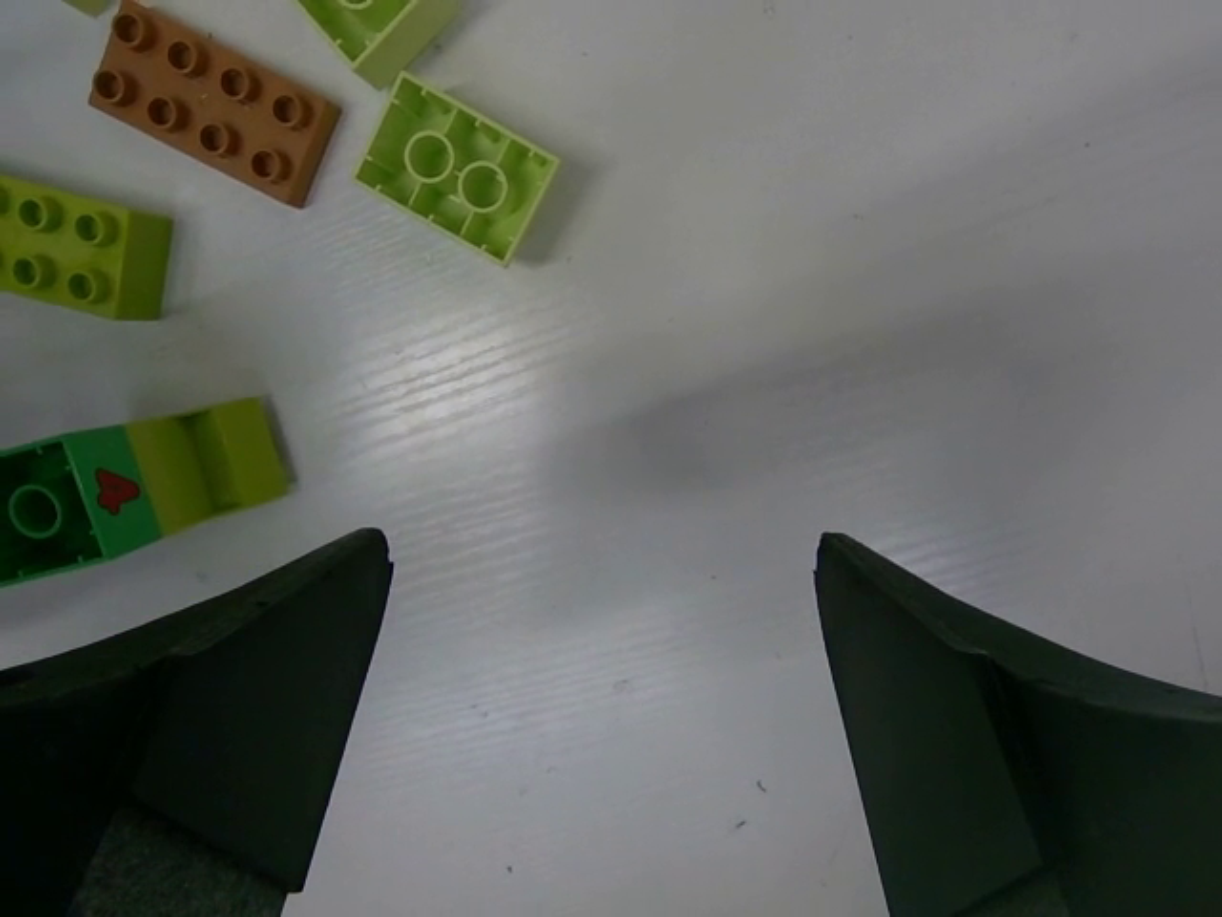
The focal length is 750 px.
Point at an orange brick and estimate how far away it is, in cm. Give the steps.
Position in the image: (167, 81)
Opposite edges: (107, 50), (322, 157)
Span in pixels = sqrt((322 - 107)^2 + (157 - 50)^2) = 240 px
Physical span: about 6.4 cm
Depth = focal length * physical span / span in pixels = 750 * 6.4 / 240 = 20.0 cm
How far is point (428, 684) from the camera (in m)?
0.243
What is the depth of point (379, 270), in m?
0.222
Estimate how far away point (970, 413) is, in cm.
21.9
